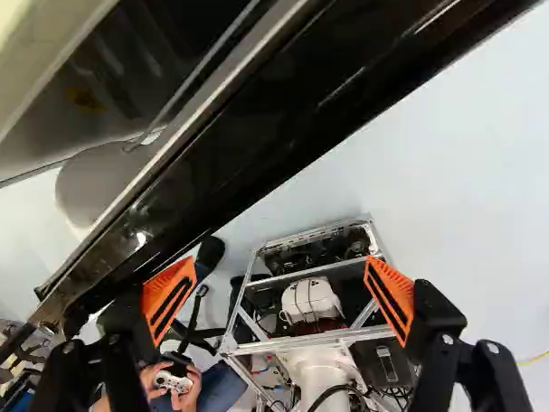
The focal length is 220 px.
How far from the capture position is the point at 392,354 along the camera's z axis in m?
0.551

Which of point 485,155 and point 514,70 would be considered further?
point 485,155

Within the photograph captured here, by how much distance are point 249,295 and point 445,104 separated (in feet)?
3.161

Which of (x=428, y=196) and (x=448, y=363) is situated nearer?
(x=448, y=363)

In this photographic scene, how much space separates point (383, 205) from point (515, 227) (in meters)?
0.574

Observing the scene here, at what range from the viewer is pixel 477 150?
2.555ft

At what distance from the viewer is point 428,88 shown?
72.2 cm

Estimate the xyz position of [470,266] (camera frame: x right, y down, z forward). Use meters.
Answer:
(0.943, 0.290, 1.001)

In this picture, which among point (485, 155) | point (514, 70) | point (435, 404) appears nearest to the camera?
point (435, 404)

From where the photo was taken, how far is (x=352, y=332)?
0.510 meters

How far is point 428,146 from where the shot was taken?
797mm

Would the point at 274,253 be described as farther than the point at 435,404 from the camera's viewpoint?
Yes

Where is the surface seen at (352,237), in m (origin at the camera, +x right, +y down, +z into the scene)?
(0.332, 0.135, 0.911)

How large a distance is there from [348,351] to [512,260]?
103.0 cm

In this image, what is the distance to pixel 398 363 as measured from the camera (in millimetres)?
553

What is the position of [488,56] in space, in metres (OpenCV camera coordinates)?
(0.666, -0.466, 0.652)

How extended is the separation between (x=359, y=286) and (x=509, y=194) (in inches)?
29.38

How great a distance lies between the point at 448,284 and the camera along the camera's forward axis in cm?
106.8

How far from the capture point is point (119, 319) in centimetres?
11.1

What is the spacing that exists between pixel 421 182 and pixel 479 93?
336 millimetres

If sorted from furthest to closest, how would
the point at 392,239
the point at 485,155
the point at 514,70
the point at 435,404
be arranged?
the point at 392,239 → the point at 485,155 → the point at 514,70 → the point at 435,404

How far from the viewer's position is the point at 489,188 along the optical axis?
83.0 centimetres

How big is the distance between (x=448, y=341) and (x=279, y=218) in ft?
3.073
